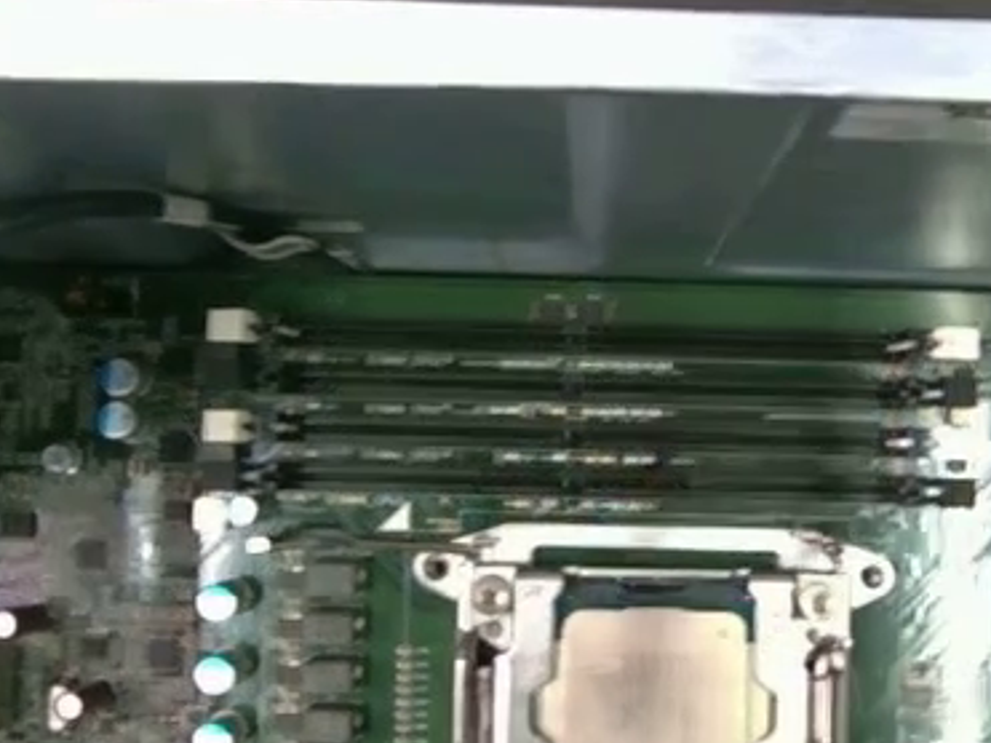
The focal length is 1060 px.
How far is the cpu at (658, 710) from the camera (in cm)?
22.3
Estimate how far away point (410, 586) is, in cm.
23.1
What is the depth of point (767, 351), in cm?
23.2
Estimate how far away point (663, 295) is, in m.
0.232
